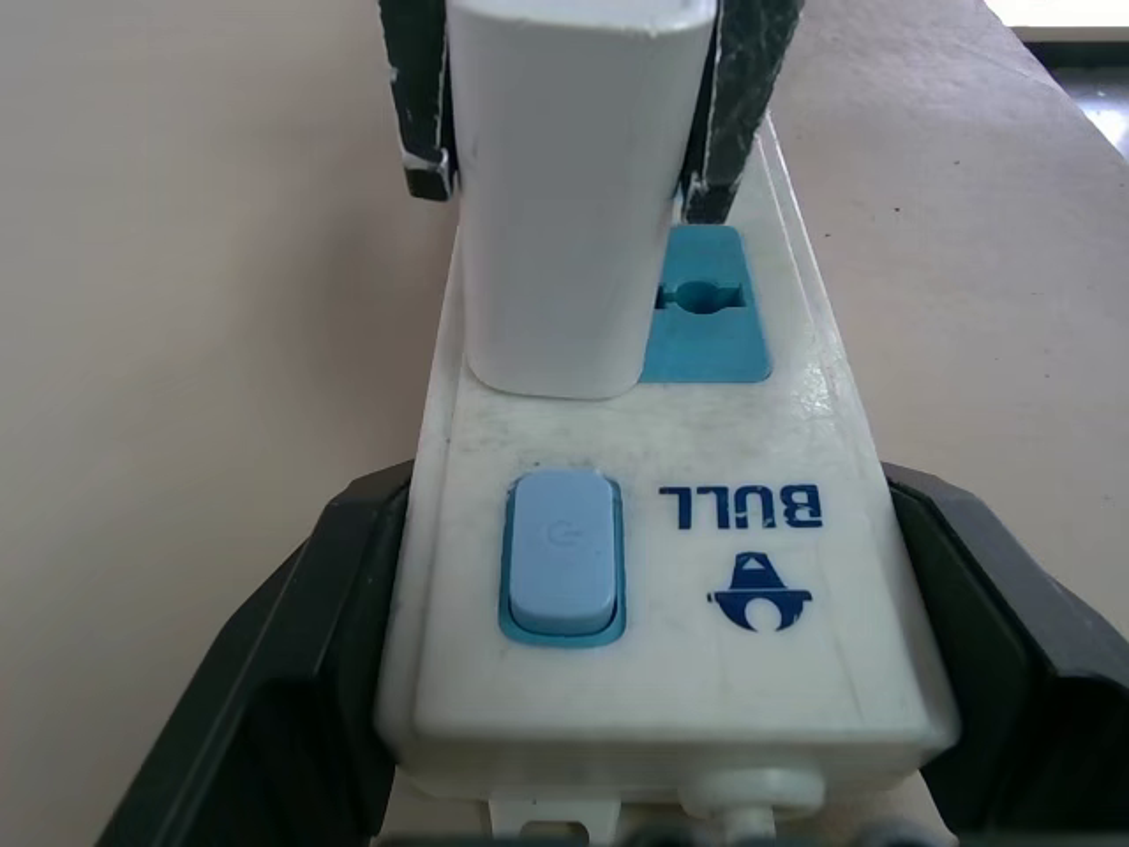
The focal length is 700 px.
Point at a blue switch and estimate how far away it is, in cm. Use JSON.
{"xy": [561, 554], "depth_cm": 7.6}
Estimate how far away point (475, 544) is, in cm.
7.9
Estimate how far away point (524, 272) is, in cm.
7.9
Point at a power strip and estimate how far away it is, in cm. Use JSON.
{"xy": [651, 584], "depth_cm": 7.7}
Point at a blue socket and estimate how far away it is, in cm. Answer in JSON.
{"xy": [710, 327], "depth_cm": 10.1}
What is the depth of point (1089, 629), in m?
0.06
